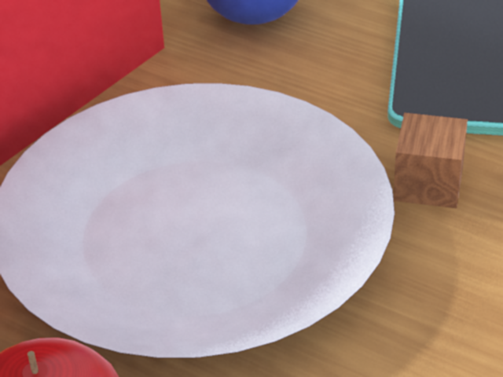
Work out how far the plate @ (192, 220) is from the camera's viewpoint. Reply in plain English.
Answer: The estimated depth of the plate @ (192, 220) from the camera is 61.8 centimeters.
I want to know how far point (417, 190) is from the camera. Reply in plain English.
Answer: The estimated depth of point (417, 190) from the camera is 62.1 centimeters.
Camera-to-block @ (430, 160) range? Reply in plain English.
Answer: In this image, the depth of the block @ (430, 160) is roughly 60.7 centimeters.
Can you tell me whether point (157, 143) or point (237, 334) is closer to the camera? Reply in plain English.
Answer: Of point (157, 143) and point (237, 334), the camera is closer to point (237, 334).
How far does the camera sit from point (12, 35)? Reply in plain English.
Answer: Point (12, 35) lies at roughly 63.0 centimeters from the camera.
